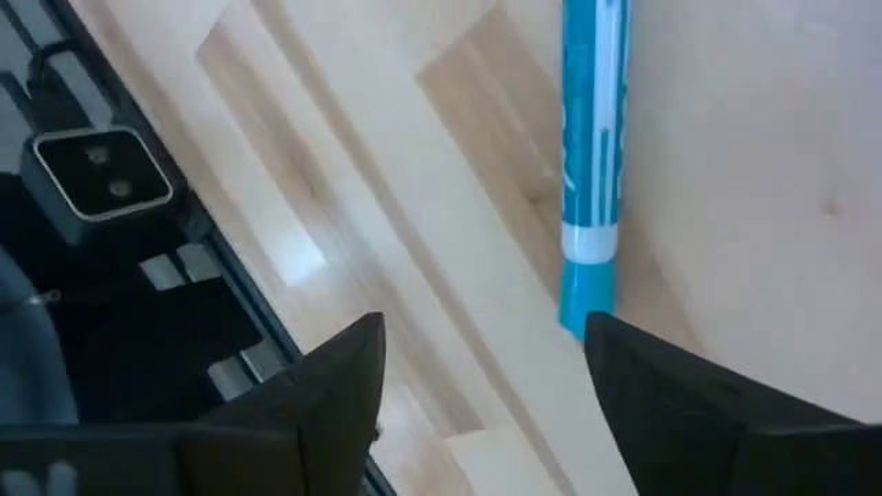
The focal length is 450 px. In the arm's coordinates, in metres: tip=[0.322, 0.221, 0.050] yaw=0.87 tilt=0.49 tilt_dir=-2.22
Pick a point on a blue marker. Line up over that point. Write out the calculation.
Blue marker: pixel (586, 199)
Spot straight below the gripper: (552, 247)
Error right in the image ~ 0.013 m
Error up in the image ~ 0.024 m
Image right, in the arm's axes = (cos(yaw), sin(yaw)) = (cos(0.87), sin(0.87)) = (0.645, 0.764)
Image up, in the arm's axes = (-sin(yaw), cos(yaw)) = (-0.764, 0.645)
Move = error right * image right + error up * image up = 0.013 * (0.645, 0.764) + 0.024 * (-0.764, 0.645) = (-0.010, 0.025) m
Target = tip + move = (0.322, 0.221) + (-0.010, 0.025) = (0.312, 0.246) m
Length of the move = sqrt((-0.010)**2 + 0.025**2) = 0.027 m
Already lined up (within 0.02 m)? 0.027 >= 0.02, so no
